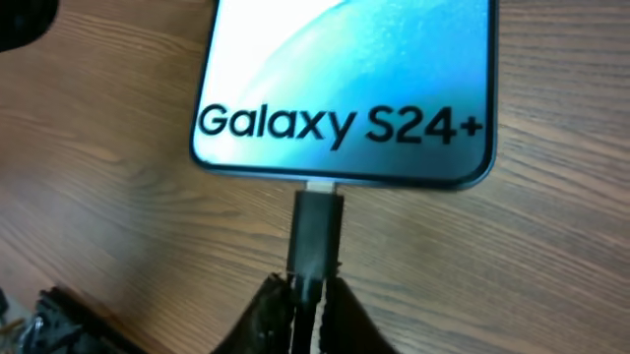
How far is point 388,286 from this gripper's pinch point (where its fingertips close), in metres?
0.207

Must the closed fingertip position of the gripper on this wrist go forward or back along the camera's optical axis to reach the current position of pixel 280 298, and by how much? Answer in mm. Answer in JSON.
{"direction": "back", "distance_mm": 19}

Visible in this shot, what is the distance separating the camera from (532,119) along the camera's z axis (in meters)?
0.246

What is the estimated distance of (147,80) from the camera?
0.387 metres

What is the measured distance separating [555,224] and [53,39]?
0.638 metres

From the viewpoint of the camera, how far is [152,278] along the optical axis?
37.7 centimetres

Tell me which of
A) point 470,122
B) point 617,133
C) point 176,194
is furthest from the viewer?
point 176,194

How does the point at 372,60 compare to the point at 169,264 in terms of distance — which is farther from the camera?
the point at 169,264

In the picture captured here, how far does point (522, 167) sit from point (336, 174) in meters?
0.233

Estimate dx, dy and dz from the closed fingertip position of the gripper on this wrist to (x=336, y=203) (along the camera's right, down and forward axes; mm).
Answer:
(6, -28, -12)

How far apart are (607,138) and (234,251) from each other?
33.2cm

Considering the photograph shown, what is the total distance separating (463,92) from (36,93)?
0.595 metres

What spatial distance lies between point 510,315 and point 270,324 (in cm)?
25.9

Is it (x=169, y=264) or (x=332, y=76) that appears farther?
(x=169, y=264)

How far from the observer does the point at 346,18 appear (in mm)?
82

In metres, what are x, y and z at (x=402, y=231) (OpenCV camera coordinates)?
(0.078, 0.049, 0.278)

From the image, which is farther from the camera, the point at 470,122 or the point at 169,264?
the point at 169,264

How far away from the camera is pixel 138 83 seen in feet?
1.287

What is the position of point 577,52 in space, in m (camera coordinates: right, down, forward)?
(0.199, -0.092, 0.237)

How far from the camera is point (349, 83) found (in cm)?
7.9

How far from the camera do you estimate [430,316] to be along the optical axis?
26.8 centimetres

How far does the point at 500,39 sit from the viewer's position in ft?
0.837

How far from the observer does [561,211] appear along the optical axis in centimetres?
23.8

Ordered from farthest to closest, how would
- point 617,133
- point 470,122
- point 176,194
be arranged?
1. point 176,194
2. point 617,133
3. point 470,122

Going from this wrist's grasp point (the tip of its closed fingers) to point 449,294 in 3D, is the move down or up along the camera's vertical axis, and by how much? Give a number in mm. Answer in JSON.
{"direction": "down", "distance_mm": 64}

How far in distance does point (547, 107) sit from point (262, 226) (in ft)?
0.877

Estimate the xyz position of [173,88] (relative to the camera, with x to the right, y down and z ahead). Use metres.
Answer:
(-0.162, -0.103, 0.372)
